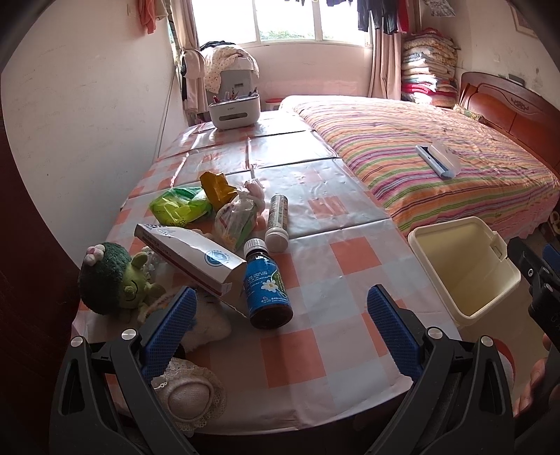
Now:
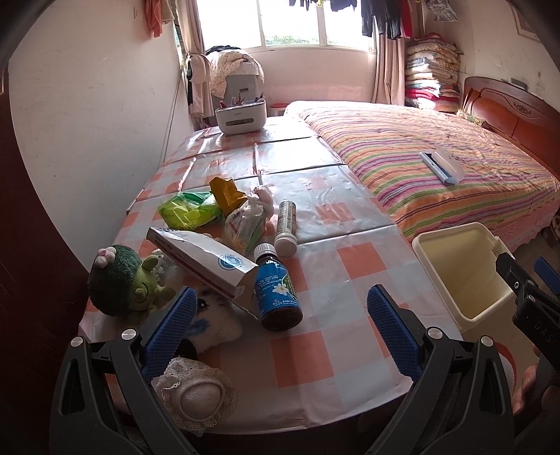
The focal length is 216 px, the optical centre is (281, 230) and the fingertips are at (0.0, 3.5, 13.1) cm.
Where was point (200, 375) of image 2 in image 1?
[188, 375]
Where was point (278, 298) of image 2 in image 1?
[267, 295]
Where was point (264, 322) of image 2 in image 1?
[252, 320]
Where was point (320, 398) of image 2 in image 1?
[312, 398]
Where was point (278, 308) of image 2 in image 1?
[267, 305]
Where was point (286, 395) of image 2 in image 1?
[277, 395]
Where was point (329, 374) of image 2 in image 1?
[321, 373]
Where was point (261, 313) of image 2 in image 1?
[250, 310]
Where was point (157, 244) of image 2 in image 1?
[144, 241]
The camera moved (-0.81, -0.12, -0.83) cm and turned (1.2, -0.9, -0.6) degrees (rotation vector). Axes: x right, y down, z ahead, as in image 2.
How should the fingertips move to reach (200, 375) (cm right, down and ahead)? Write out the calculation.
Same point in image 1: (188, 375)
Lens distortion: too large to triangulate
Depth by eye: about 15.1 cm
Right of the camera: about -7.2 cm
Down from the camera: about 12.9 cm
From the fingertips = (right, down, depth) - fingertips = (-7.2, 12.9, 15.1) - (0.0, 3.5, 13.1) = (-7.2, 9.4, 2.0) cm
Would the fingertips close on that exact spot? no
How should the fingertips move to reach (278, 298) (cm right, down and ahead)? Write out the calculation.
Same point in image 1: (267, 295)
Lens distortion: small
Without the rotation = (267, 295) rotated by (-1.2, 0.9, 0.6) degrees = (270, 300)
Shift in x = 270 - 278 = -8 px, too small to triangulate
Depth by eye: about 20.5 cm
Right of the camera: about -0.2 cm
Down from the camera: about 6.6 cm
From the fingertips = (right, down, depth) - fingertips = (-0.2, 6.6, 20.5) - (0.0, 3.5, 13.1) = (-0.2, 3.1, 7.4) cm
Would the fingertips close on that exact spot? no
